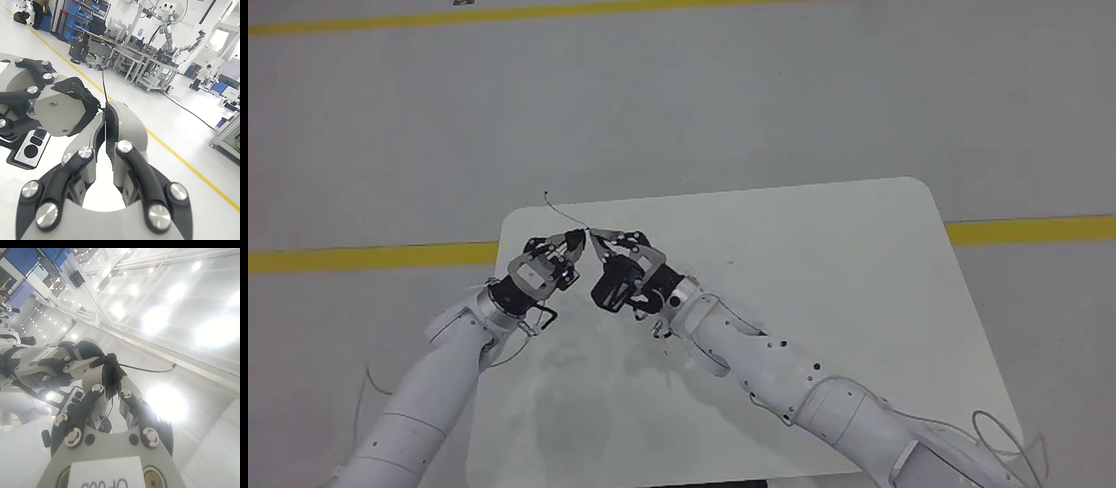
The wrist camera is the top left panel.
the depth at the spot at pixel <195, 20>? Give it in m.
5.33
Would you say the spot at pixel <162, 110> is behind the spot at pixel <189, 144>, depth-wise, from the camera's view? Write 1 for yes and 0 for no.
1
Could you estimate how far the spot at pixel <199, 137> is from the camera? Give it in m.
3.10
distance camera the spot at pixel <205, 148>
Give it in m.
2.79
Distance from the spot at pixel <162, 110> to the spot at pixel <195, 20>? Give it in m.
4.22
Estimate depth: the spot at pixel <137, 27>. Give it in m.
4.51
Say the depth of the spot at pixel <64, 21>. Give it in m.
4.31
